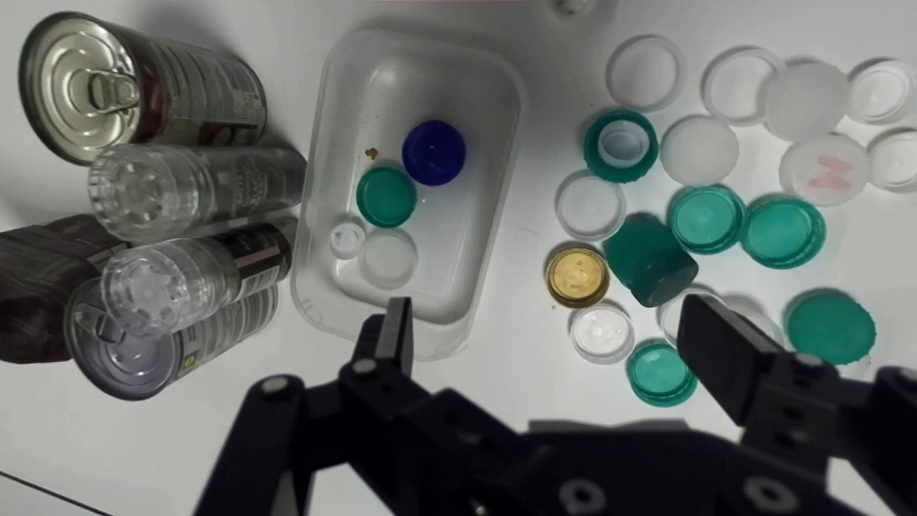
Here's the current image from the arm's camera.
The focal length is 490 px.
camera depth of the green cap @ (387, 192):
13 inches
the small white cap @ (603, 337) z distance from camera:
13 inches
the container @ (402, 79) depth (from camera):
12 inches
